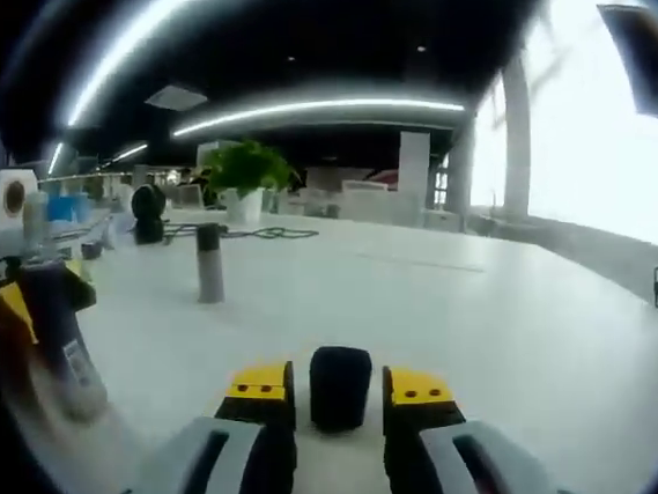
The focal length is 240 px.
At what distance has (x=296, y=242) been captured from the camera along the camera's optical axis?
56.3cm

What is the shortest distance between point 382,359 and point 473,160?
3.831m

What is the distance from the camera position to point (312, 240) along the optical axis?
23.52 inches

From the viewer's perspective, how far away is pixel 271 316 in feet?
0.736

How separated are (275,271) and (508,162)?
8.785 feet

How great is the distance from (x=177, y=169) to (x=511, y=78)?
561.9 cm

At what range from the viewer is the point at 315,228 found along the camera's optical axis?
30.77 inches

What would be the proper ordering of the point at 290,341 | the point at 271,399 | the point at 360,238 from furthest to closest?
the point at 360,238, the point at 290,341, the point at 271,399

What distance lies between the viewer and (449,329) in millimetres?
201

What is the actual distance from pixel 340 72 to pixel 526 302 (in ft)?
11.224

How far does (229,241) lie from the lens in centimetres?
53.1

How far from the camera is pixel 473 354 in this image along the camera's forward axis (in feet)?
0.513

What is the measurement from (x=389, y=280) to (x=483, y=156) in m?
3.237

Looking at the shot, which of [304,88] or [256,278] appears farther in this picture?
[304,88]

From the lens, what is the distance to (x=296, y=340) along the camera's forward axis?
18.9 centimetres

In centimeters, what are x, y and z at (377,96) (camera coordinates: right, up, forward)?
(71.5, 235.5, 325.2)

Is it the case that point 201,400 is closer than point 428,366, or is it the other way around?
point 201,400

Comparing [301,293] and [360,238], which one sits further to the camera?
[360,238]

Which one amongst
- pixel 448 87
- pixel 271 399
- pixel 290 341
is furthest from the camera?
pixel 448 87

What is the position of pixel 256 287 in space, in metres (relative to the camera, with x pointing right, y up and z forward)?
(-0.090, -0.050, 0.291)

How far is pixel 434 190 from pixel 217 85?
4597 millimetres

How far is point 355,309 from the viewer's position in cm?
24.8

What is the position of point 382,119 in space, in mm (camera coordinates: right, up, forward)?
(934, 2330, 3965)
